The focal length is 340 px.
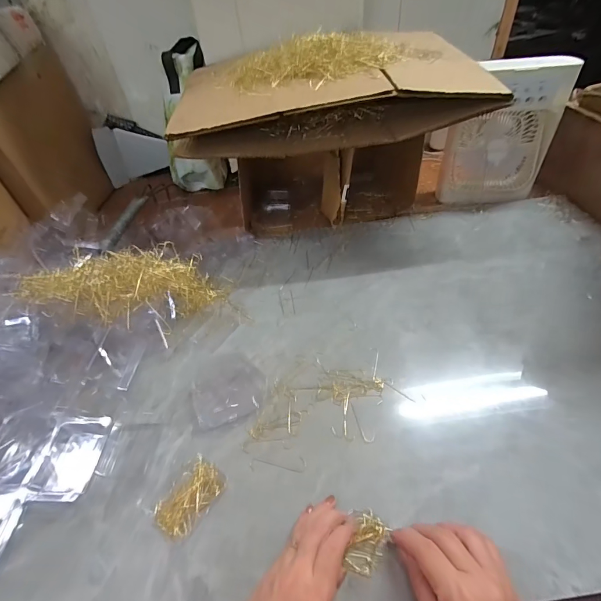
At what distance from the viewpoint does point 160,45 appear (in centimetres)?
83.0

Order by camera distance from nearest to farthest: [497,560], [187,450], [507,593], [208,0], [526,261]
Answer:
1. [507,593]
2. [497,560]
3. [187,450]
4. [526,261]
5. [208,0]

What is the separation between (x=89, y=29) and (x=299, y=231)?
673mm

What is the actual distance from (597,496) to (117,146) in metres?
1.152

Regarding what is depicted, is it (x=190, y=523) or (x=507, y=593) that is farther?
(x=190, y=523)

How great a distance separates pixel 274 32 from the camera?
0.720 m

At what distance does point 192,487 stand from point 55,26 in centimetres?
101.7

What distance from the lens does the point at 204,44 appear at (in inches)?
28.54

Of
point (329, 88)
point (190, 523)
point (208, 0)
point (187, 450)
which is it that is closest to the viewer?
point (190, 523)

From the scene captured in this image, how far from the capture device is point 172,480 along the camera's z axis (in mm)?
381

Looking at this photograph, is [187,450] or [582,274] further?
[582,274]

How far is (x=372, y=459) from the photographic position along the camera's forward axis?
38.4 centimetres

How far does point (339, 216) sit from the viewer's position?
0.706 m

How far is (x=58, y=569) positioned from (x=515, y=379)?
550mm

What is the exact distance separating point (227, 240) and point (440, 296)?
1.342 feet

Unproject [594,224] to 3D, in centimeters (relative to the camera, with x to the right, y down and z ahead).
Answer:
(56.2, -14.6, 65.8)

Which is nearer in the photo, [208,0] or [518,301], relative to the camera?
[518,301]

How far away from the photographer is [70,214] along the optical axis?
24.97 inches

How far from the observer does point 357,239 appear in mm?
673

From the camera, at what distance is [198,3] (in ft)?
2.223

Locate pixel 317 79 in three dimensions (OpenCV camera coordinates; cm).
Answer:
(2.6, -34.4, 53.6)

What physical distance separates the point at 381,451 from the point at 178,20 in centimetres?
99.1

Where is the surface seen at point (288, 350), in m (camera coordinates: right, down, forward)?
(-0.018, 0.074, 0.501)
